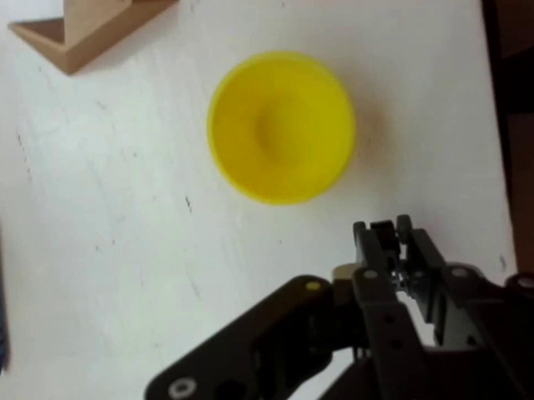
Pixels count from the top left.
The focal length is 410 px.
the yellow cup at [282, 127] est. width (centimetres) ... 5.9
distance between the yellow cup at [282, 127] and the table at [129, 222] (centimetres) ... 9.1
